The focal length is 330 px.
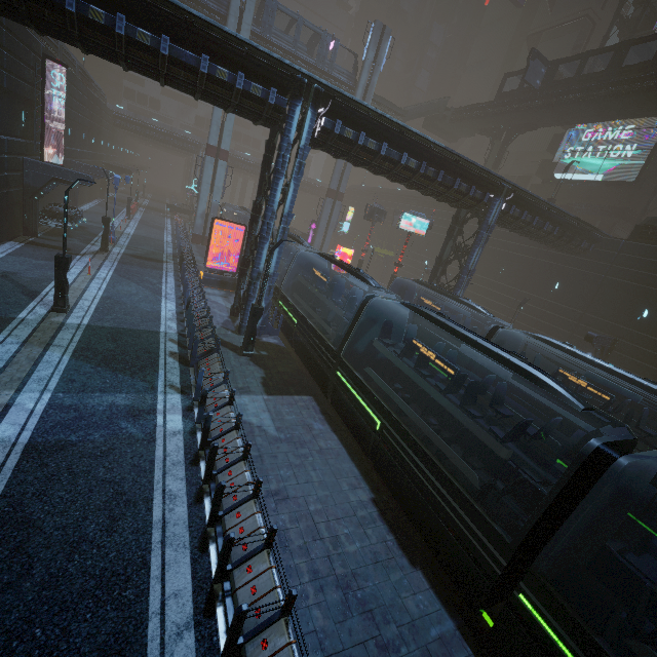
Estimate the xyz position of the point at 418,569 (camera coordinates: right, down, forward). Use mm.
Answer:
(2170, 5817, 7938)

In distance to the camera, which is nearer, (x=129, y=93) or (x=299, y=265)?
(x=299, y=265)

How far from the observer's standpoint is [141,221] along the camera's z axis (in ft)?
131

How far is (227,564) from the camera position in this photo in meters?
6.25

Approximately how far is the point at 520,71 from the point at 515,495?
44365 millimetres

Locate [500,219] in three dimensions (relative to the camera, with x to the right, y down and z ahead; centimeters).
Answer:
(1154, -734, 2205)

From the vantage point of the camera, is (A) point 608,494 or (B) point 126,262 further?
(B) point 126,262

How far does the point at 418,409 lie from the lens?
12430 millimetres

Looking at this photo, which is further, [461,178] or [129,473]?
[461,178]

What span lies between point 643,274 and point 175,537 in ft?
107

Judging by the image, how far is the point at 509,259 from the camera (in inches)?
1313

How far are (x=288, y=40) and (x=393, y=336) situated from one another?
35.9 m

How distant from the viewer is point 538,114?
34.8 m

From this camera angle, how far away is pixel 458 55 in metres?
66.9

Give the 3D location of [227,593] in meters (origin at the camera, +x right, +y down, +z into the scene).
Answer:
(-1.89, 4.95, 6.13)

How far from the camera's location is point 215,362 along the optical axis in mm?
12711

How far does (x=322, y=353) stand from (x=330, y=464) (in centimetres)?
517

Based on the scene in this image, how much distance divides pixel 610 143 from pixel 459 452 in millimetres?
43908

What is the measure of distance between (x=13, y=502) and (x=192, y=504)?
3418 mm

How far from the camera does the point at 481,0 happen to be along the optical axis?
64.7m

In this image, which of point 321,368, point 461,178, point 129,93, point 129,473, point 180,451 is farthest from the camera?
point 129,93

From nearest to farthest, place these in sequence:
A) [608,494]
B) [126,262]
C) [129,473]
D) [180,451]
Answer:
[608,494] < [129,473] < [180,451] < [126,262]

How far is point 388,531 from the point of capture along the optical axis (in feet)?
28.5
